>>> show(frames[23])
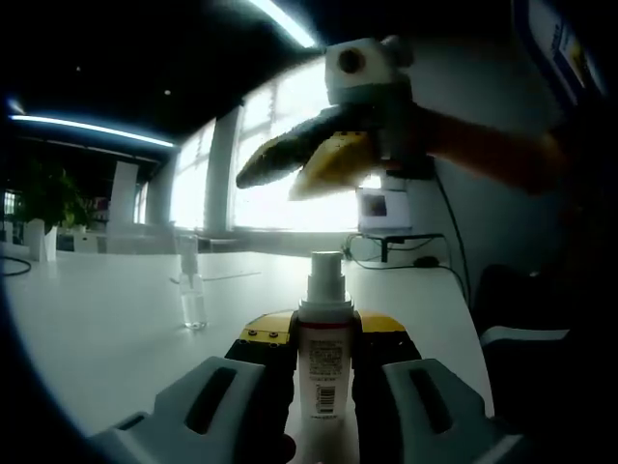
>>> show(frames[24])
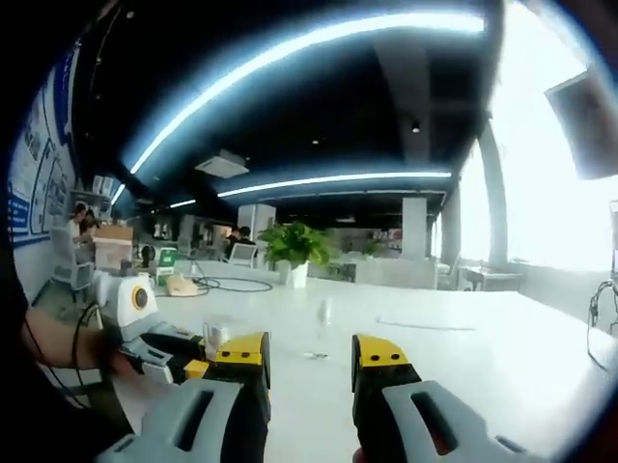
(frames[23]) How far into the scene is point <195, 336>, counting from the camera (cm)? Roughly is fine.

That's 20 centimetres.

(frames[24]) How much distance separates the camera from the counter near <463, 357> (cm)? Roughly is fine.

About 27 centimetres from the camera.

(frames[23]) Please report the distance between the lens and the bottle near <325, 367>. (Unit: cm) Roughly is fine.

It's 9 centimetres away.

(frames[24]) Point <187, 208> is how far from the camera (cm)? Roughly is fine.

Estimated at 469 centimetres.

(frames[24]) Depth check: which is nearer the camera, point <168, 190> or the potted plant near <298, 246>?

The potted plant near <298, 246> is closer.

